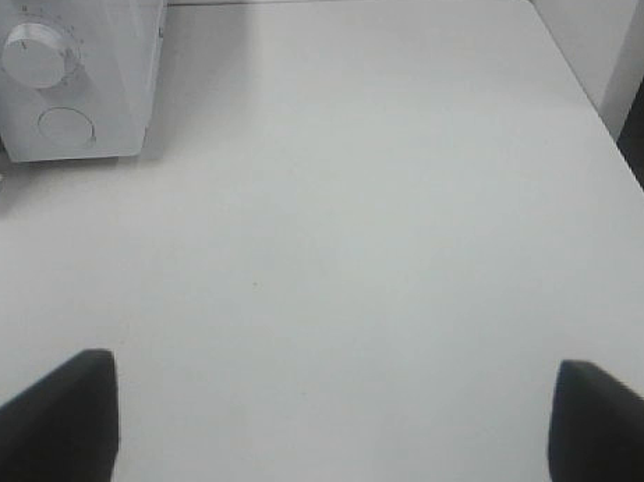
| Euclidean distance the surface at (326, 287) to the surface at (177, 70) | 271 mm. |
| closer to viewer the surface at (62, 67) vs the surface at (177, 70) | The surface at (62, 67). |
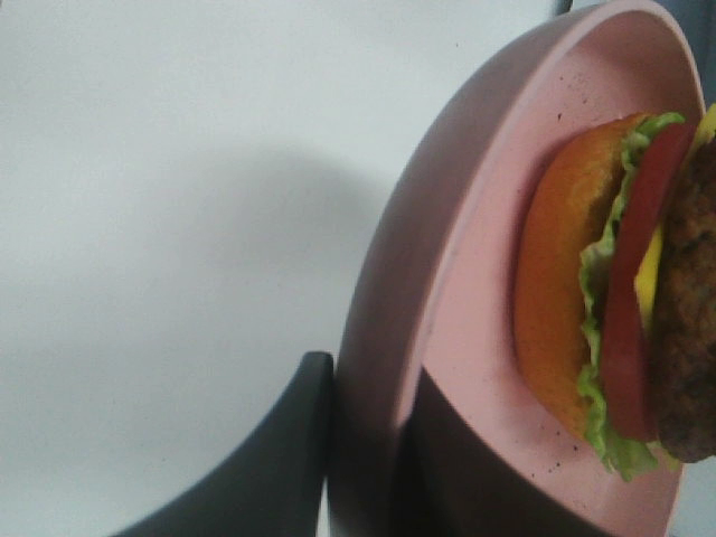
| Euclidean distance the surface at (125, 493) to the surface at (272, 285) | 129 mm. |
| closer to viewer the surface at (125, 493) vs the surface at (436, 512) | The surface at (436, 512). |
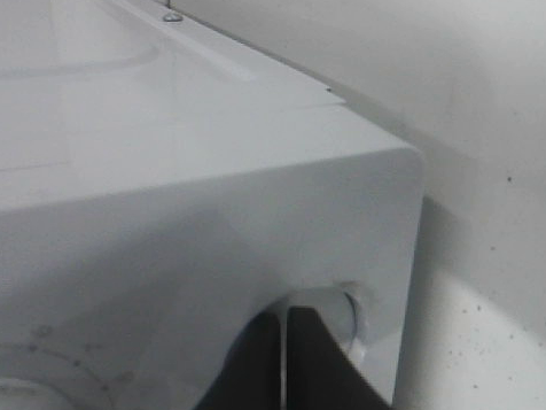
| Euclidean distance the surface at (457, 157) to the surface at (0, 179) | 95 mm. |
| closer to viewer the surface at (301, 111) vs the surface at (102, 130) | The surface at (102, 130). |
